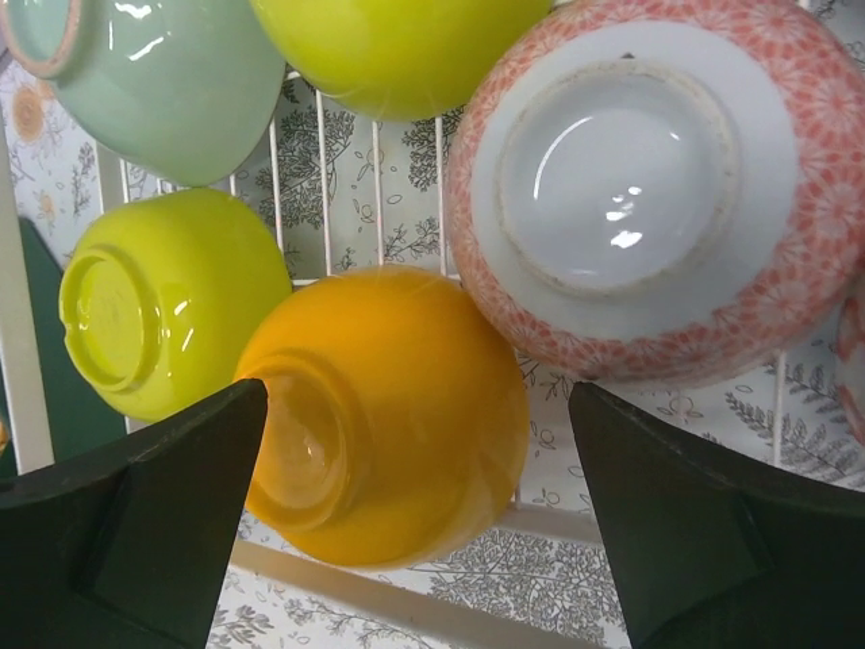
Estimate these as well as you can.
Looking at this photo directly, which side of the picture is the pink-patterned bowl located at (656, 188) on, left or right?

Right.

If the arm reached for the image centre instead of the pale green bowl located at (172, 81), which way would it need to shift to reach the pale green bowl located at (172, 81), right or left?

Left.

